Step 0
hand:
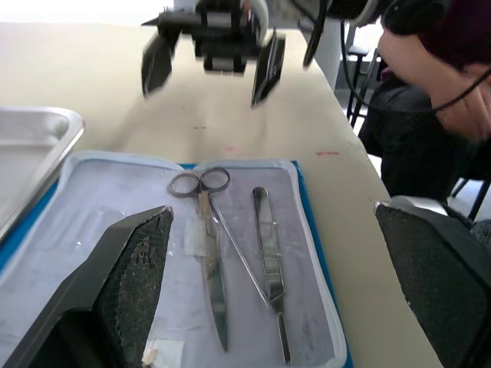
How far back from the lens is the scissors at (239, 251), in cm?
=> around 16.9 centimeters
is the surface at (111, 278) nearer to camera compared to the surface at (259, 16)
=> yes
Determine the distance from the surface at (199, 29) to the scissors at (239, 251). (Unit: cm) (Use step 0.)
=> around 17.3 centimeters
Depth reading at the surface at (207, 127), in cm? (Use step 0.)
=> around 30.1 centimeters
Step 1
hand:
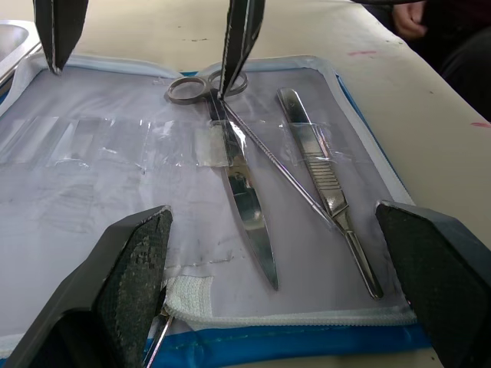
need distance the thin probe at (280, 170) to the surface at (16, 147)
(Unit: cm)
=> around 11.2 centimeters
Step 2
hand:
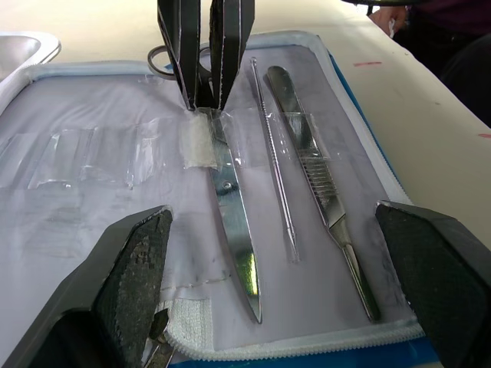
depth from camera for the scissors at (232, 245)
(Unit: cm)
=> around 9.6 centimeters
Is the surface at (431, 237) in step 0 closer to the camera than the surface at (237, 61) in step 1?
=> yes
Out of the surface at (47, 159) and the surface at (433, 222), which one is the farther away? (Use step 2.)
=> the surface at (47, 159)
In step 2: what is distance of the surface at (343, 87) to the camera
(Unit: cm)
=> around 16.2 centimeters
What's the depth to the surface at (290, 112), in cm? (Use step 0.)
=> around 32.9 centimeters
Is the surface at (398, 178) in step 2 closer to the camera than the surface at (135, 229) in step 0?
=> no
